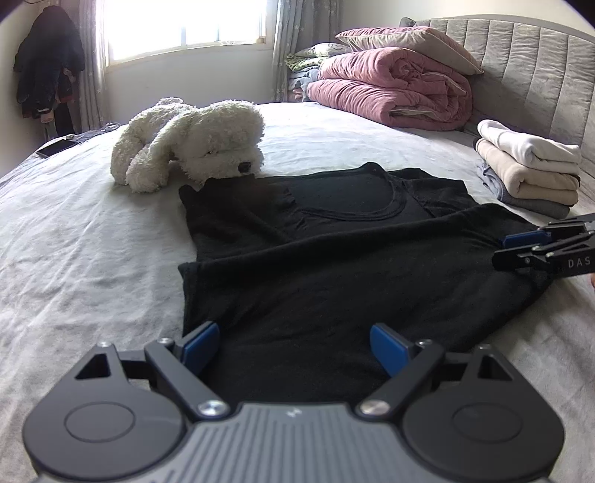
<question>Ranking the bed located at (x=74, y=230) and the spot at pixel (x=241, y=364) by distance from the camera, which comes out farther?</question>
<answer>bed located at (x=74, y=230)</answer>
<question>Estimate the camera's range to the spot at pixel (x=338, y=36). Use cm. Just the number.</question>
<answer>106.4</answer>
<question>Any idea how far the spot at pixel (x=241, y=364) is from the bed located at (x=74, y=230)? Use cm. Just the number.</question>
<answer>27.4</answer>
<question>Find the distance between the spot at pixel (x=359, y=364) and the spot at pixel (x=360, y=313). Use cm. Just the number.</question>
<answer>3.9</answer>
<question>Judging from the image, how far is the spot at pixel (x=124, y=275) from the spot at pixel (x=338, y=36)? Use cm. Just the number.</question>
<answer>150.1</answer>
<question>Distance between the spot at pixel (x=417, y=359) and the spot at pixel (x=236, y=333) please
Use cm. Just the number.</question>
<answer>10.4</answer>
